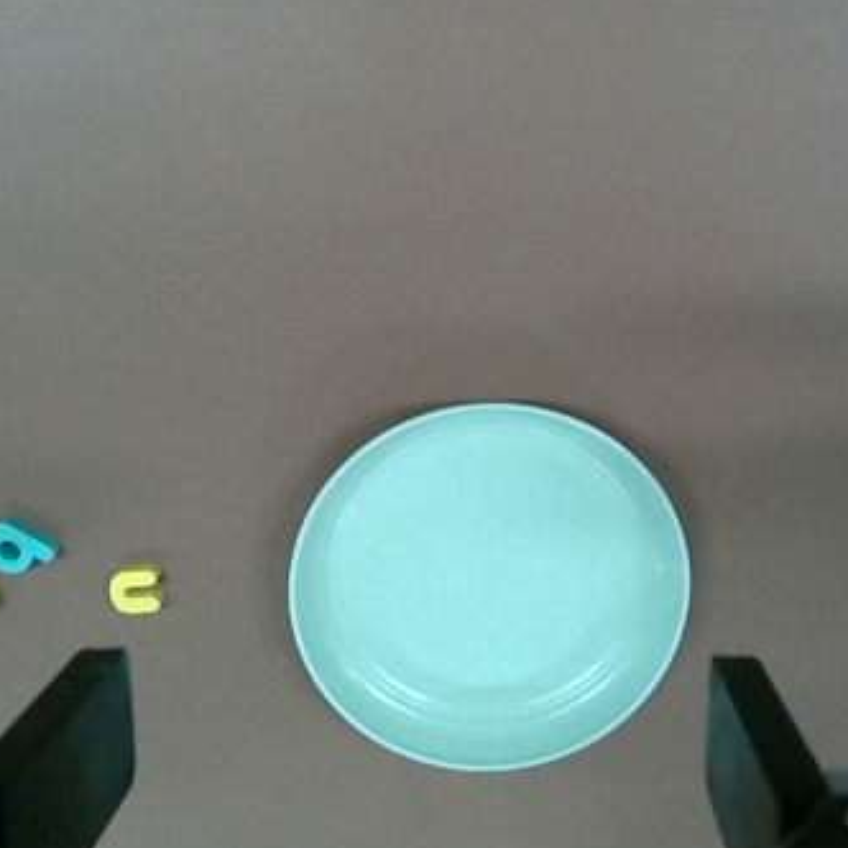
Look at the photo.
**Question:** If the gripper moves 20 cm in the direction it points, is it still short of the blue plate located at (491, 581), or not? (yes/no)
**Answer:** Yes.

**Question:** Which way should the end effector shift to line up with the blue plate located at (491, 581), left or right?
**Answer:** Right.

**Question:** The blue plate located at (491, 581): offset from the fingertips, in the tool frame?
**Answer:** 1.3 cm to the right, then 11.5 cm down, then 33.4 cm forward.

